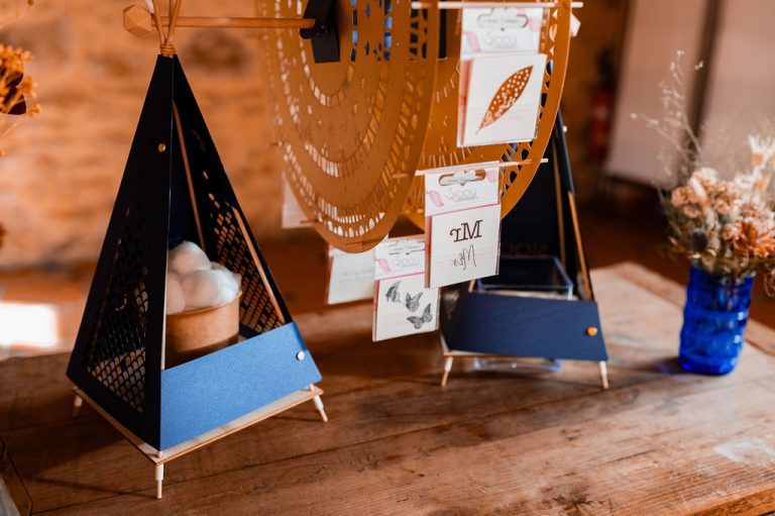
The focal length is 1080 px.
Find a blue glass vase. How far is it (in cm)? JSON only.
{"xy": [713, 322], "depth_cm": 103.6}
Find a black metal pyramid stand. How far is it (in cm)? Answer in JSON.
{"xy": [137, 295], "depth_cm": 90.0}
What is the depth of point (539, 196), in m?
1.090
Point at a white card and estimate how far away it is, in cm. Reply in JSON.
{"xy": [503, 99], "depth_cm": 81.5}
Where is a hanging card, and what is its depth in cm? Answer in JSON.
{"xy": [493, 42], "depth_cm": 79.9}
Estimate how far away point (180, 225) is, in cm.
98.2
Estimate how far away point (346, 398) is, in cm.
98.9
